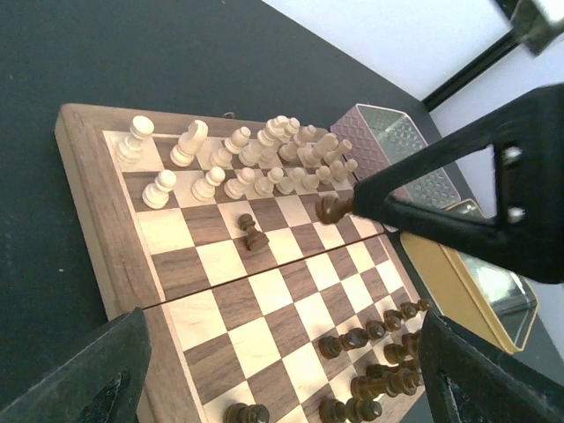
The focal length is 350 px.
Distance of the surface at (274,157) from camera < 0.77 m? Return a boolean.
true
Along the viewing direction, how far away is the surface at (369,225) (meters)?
0.376
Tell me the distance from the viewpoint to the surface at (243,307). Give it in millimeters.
227
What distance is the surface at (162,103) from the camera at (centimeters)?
30.7
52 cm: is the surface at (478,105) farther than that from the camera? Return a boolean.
true
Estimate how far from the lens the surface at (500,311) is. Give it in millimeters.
525
